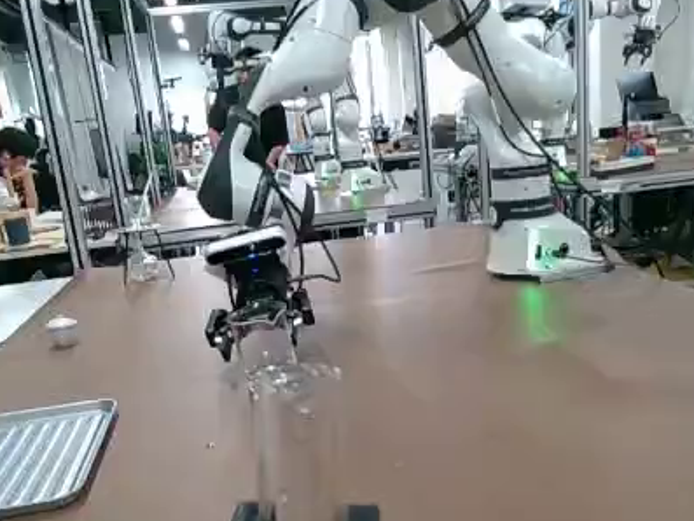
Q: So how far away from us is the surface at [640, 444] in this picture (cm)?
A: 62.0 cm
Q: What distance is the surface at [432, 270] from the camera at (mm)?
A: 1448 mm
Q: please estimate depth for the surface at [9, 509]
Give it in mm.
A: 599 mm
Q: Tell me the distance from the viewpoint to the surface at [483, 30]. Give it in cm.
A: 113.9 cm
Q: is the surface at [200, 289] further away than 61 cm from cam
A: yes
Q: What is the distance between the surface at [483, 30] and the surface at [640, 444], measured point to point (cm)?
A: 75.4 cm
